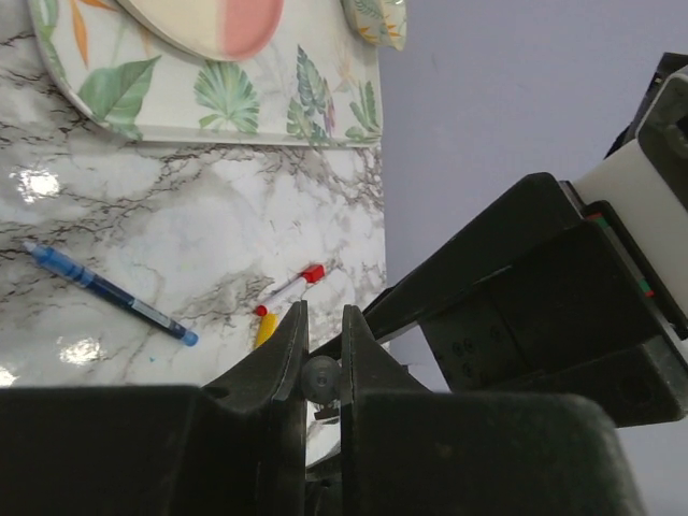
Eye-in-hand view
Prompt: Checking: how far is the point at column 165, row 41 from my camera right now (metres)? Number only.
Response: 0.261

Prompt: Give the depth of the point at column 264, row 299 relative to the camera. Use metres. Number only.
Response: 0.365

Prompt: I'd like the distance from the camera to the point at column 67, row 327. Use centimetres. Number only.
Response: 21.3

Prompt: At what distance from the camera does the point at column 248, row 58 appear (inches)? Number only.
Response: 13.1

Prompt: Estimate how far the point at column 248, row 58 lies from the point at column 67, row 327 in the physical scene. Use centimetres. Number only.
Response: 23.9

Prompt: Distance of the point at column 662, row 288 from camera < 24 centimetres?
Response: yes

